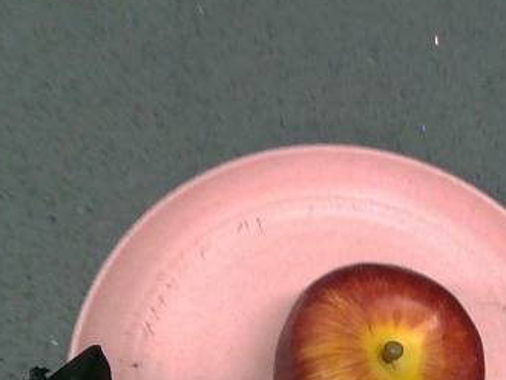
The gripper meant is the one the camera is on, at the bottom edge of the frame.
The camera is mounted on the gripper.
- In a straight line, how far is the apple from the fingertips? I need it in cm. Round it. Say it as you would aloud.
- Ten centimetres
